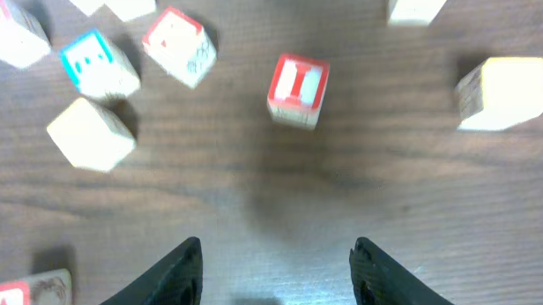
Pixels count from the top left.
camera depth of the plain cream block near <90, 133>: 173 millimetres.
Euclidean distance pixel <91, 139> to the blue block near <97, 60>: 52 millimetres.
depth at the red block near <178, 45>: 178 millimetres.
